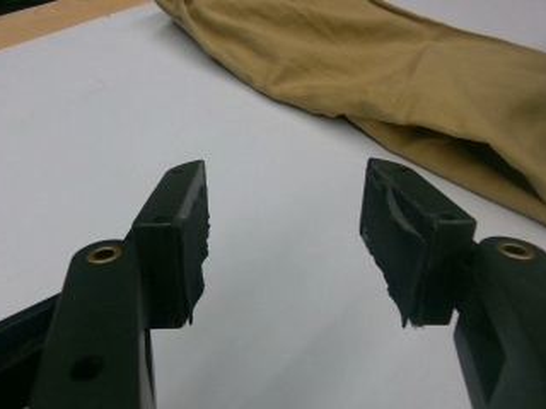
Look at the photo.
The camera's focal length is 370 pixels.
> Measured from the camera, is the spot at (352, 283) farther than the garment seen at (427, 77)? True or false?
false
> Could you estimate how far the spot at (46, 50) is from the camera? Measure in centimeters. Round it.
29cm
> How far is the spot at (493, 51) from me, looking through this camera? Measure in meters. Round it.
0.32m
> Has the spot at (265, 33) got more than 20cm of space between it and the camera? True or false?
true
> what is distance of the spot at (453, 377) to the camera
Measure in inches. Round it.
6in
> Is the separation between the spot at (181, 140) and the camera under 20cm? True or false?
false
